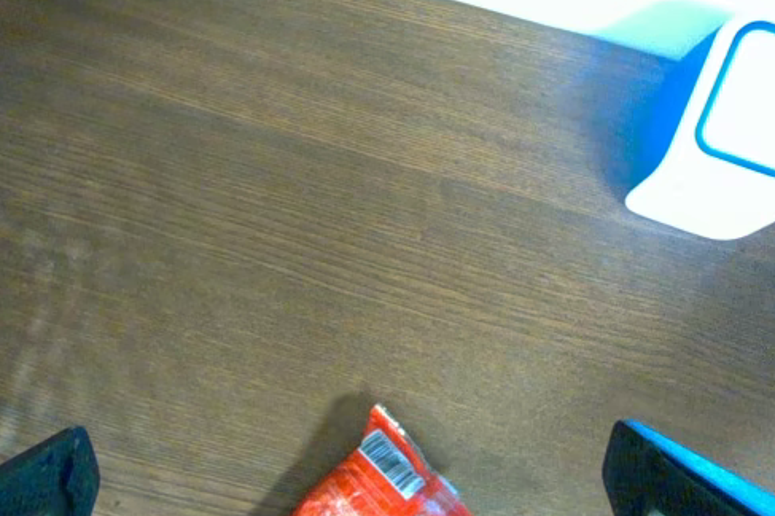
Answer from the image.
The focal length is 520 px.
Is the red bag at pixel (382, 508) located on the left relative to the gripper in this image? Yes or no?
No
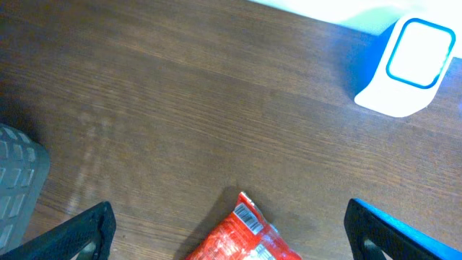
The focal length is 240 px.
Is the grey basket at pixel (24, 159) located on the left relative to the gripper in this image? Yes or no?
Yes
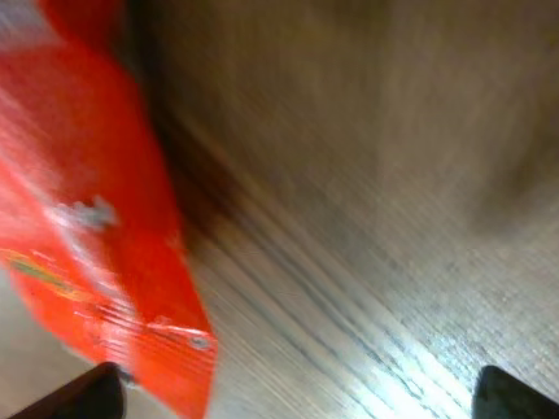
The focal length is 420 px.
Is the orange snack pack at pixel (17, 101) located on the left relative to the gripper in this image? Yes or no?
Yes
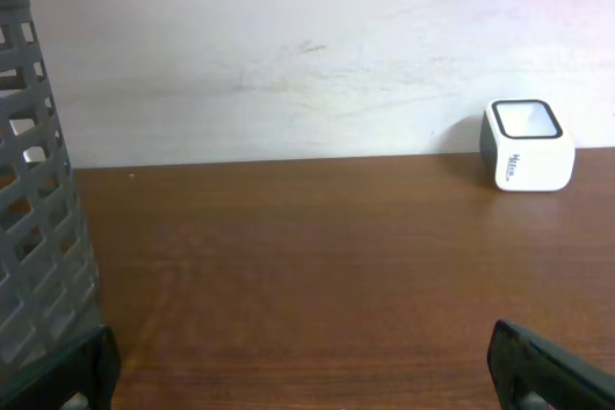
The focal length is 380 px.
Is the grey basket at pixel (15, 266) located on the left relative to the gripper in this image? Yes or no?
Yes
